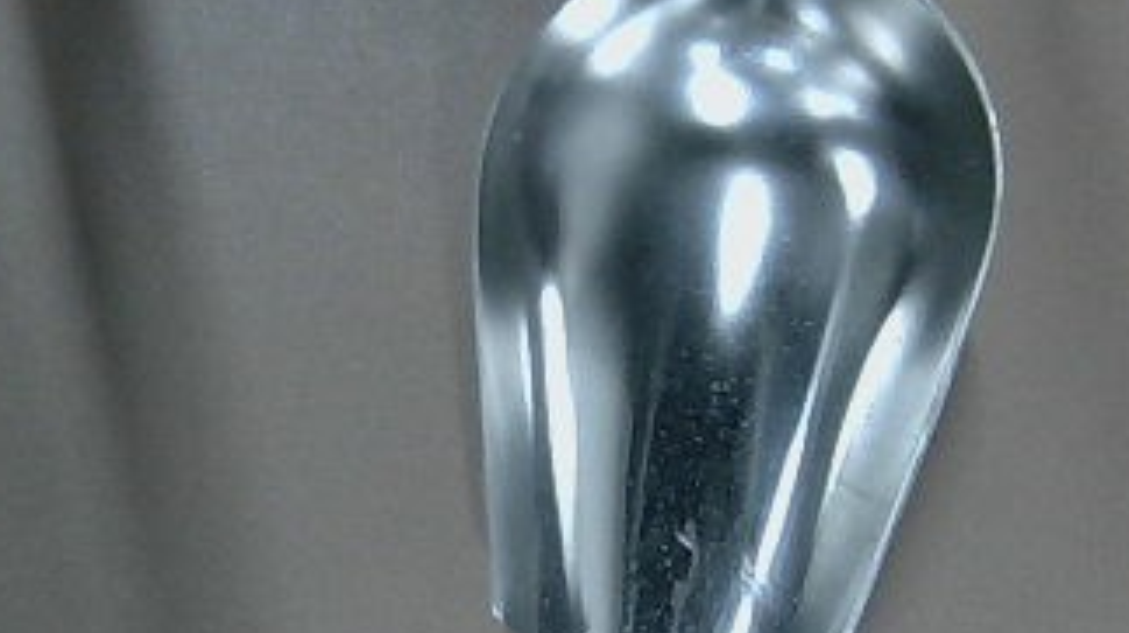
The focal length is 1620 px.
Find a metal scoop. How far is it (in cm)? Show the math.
Pixel: (735, 403)
Opposite edges: (481, 175), (996, 221)
Apparent size = sqrt((996 - 481)**2 + (221 - 175)**2) = 517 px
Real size ~ 9.7 cm
Depth = focal length * real size / apparent size = 1620 * 9.7 / 517 = 30.4 cm
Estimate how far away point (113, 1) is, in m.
0.340
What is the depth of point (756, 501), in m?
0.315
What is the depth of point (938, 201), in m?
0.302
